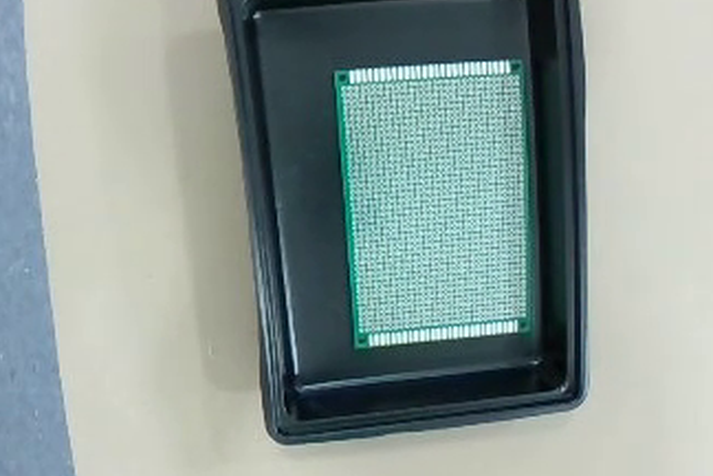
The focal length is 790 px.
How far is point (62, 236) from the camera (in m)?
0.335
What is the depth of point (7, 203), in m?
1.198
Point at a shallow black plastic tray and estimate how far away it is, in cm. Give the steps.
Location: (298, 20)
Endpoints: (250, 208), (583, 170)
Size in pixels = sqrt((583 - 250)**2 + (208 - 170)**2) = 335 px
Actual size ~ 13.3 cm
Depth = focal length * actual size / size in pixels = 790 * 13.3 / 335 = 31.4 cm
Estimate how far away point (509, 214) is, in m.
0.330
